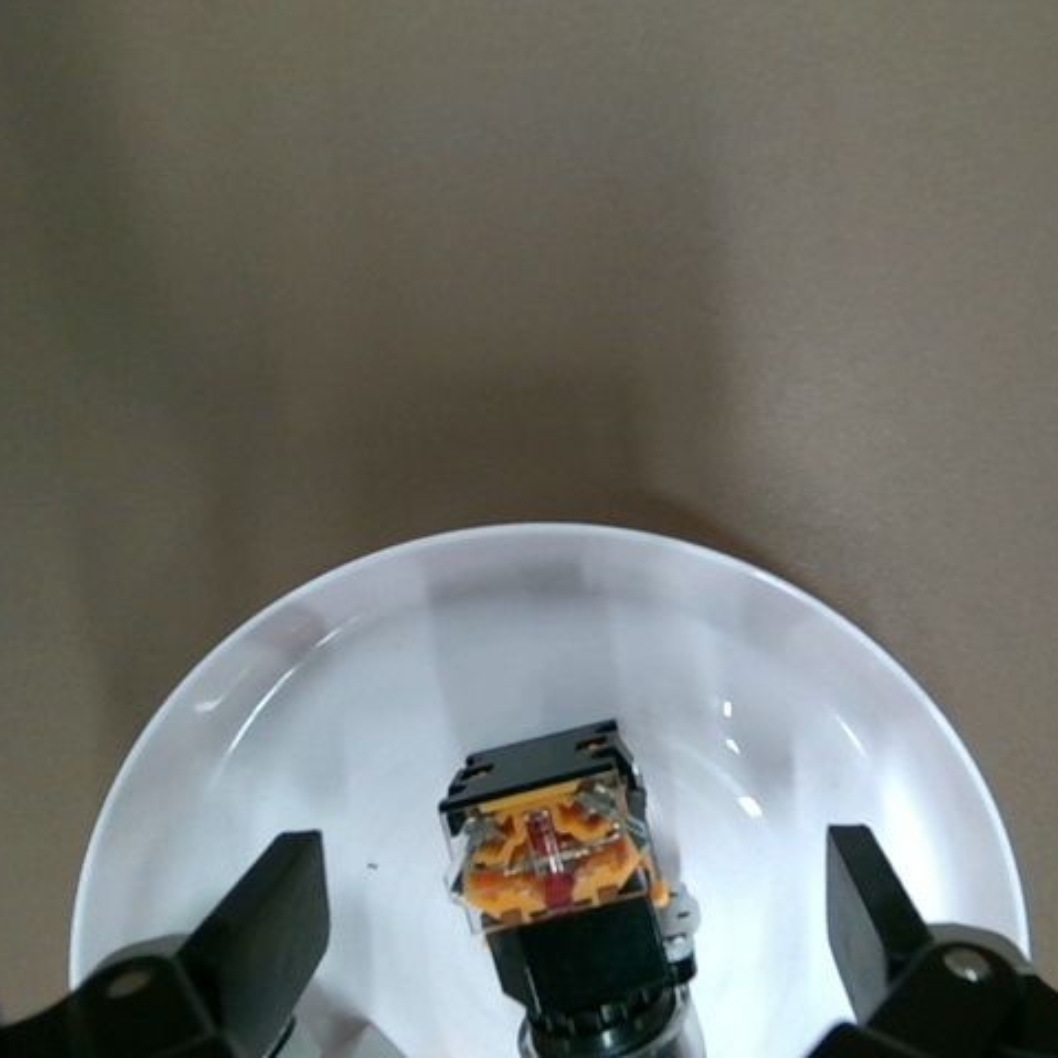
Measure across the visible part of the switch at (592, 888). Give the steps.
Real size: about 3.4 cm
Edges: (481, 937), (658, 861)
Apparent size = sqrt((658 - 481)^2 + (937 - 861)^2) = 193 px
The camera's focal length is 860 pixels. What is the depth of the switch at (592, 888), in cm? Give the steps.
Depth = focal length * real size / apparent size = 860 * 3.4 / 193 = 15.2 cm
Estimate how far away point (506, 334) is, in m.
0.17
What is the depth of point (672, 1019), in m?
0.15
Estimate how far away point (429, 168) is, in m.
0.16
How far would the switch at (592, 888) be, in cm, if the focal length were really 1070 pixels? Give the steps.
Depth = focal length * real size / apparent size = 1070 * 3.4 / 193 = 18.8 cm
